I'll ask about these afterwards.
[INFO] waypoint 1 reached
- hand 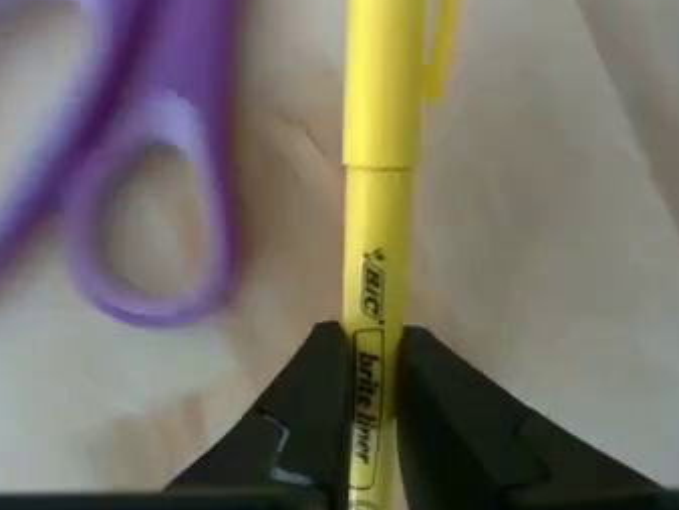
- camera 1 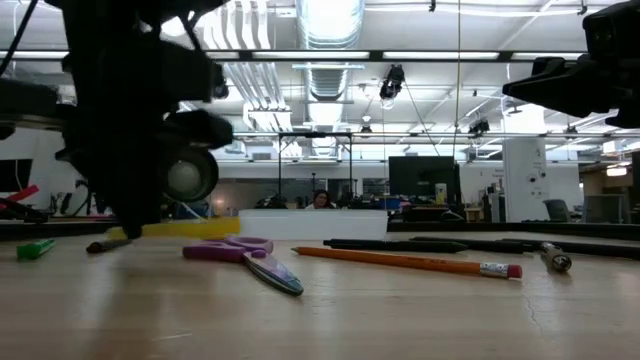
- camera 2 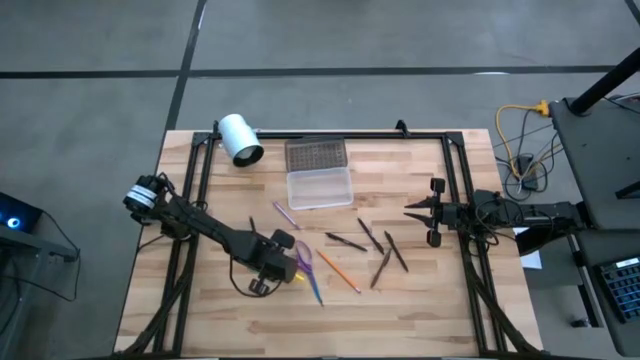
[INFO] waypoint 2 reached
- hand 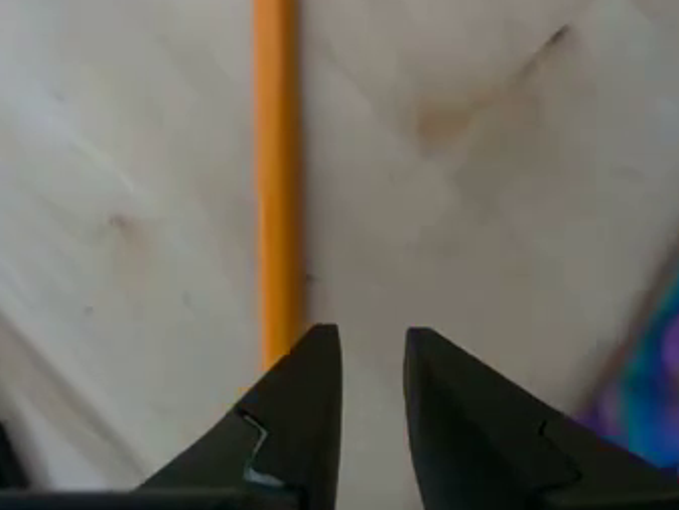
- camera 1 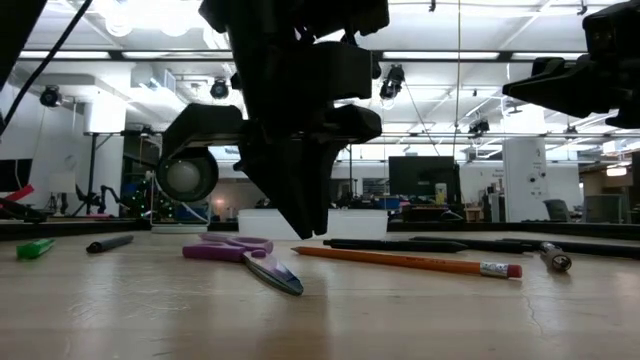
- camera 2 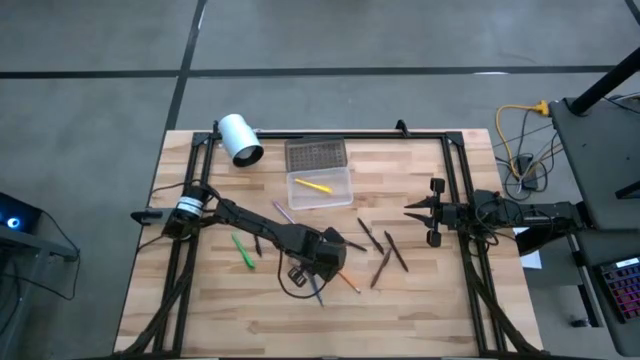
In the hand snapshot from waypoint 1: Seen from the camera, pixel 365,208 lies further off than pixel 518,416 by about 1 inch.
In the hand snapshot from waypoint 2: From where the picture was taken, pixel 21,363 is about 6 inches away.
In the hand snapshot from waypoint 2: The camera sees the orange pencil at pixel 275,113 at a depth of 5 inches.
